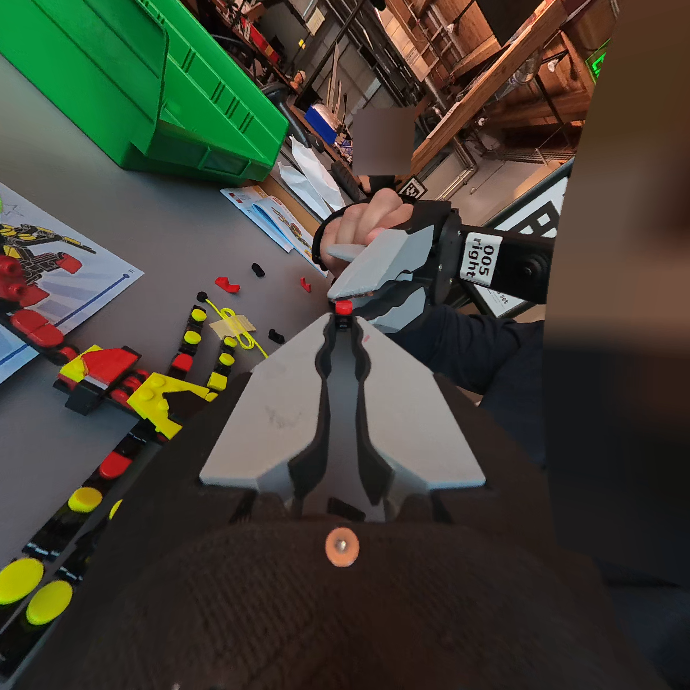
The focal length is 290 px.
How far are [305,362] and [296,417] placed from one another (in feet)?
0.081

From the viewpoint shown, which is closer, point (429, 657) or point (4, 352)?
point (429, 657)

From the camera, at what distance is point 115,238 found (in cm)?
18.6

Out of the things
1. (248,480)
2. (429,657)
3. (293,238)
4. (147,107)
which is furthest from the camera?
(293,238)

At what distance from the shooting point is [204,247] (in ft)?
0.817

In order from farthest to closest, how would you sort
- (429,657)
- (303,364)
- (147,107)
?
(147,107) → (303,364) → (429,657)

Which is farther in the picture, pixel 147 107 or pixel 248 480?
pixel 147 107

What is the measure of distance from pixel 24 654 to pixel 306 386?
0.090 meters

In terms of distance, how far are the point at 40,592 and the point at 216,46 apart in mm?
506

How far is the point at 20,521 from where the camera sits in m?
0.089

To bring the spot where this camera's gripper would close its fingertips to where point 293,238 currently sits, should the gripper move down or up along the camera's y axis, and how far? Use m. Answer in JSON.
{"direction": "up", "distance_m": 0.138}

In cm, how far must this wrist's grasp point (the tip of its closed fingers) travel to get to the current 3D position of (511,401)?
29.6

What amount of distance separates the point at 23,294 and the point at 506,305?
0.837 meters

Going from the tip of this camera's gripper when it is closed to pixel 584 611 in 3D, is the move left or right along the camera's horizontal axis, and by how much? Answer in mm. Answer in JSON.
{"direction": "right", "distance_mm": 38}

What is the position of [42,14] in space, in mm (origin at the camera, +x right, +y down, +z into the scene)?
(-203, -223, 195)

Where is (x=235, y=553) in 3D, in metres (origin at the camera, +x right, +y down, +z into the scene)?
(-0.018, 0.035, 0.049)

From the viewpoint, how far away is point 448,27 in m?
4.863

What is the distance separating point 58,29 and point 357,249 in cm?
25.3

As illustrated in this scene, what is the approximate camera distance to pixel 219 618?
0.138ft

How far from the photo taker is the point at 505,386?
14.57 inches

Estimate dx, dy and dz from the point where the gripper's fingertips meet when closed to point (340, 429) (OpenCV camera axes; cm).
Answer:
(-0.4, 8.2, 7.7)

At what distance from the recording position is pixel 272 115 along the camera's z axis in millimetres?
364

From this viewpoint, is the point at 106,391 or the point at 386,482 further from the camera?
the point at 106,391

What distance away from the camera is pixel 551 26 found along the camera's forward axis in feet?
8.737

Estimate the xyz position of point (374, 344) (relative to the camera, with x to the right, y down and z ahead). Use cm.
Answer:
(1.1, 0.0, 10.9)

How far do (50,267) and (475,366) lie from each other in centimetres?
43.8

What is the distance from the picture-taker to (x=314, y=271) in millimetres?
405
